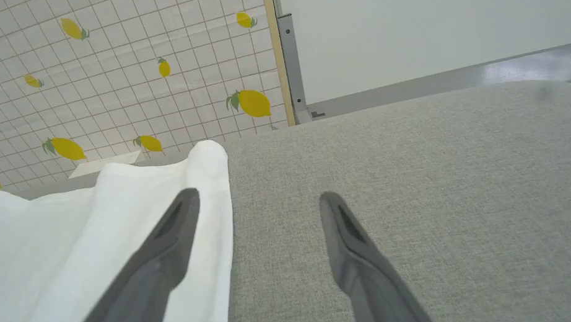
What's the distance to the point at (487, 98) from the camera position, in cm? About 35.0 cm
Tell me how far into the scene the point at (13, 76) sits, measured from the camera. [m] About 0.727 m
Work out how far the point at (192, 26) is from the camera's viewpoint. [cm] About 72.8 cm
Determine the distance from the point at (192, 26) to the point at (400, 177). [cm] About 66.5 cm
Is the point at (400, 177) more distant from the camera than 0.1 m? Yes
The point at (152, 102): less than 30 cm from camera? No
